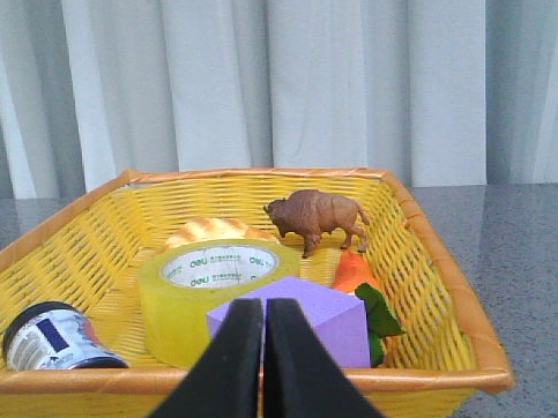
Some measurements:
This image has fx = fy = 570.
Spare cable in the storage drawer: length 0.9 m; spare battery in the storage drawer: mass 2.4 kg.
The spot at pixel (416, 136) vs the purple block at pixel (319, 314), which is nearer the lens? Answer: the purple block at pixel (319, 314)
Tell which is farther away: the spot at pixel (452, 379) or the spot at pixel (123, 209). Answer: the spot at pixel (123, 209)
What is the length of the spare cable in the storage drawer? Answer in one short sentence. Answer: The spare cable is 0.9 m long.
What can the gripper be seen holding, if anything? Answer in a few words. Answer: Nothing that can be seen.
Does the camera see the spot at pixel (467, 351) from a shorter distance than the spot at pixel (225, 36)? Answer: yes
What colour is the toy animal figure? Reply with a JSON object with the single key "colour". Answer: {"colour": "brown"}
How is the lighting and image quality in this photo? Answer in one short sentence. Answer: The scene is evenly and brightly lit, but the image is low resolution and a little soft.
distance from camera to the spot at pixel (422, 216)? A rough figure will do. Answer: 434mm
